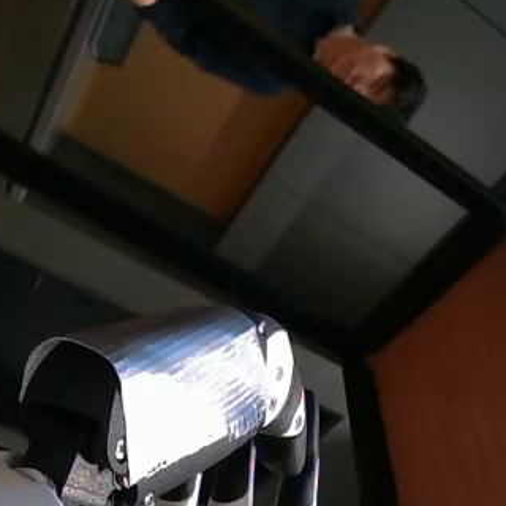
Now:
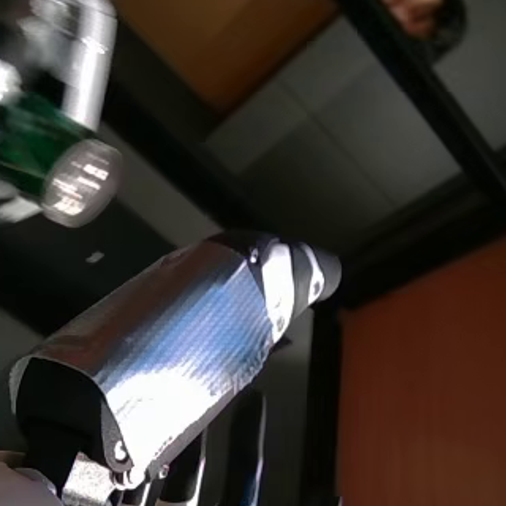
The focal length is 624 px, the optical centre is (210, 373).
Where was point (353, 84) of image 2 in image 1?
[339, 165]
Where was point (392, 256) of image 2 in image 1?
[402, 290]
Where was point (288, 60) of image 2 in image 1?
[274, 160]
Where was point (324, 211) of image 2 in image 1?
[344, 285]
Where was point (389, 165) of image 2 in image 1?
[394, 228]
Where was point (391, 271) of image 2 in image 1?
[404, 304]
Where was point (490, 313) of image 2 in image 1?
[505, 312]
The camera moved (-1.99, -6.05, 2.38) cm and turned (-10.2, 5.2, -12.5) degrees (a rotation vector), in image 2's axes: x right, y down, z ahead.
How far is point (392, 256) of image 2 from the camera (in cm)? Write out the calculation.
Same point in image 1: (402, 290)
Lens distortion: small
Corrected for the turn = (402, 290) rotated by (10.2, -5.2, 12.5) degrees = (373, 216)
Shift in y = 216 − 256 = -40 px
Pixels from centre = 216 − 373 = -157 px
Depth = (focal length × move down − pixels from centre × move ahead) ÷ shift = (624 × (-6.05) − (-157) × 2.38) ÷ (-40) = (-3775.2 − (-373.66)) ÷ (-40) = -3401.54 ÷ (-40) = 85.0 cm
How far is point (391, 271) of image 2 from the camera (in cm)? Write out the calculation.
Same point in image 1: (404, 304)
Lens distortion: small
Corrected for the turn = (404, 304) rotated by (10.2, -5.2, 12.5) degrees = (371, 231)
Shift in y = 231 − 271 = -40 px
Pixels from centre = 231 − 373 = -142 px
Depth = (focal length × move down − pixels from centre × move ahead) ÷ shift = (624 × (-6.05) − (-142) × 2.38) ÷ (-40) = (-3775.2 − (-337.96)) ÷ (-40) = -3437.24 ÷ (-40) = 85.9 cm
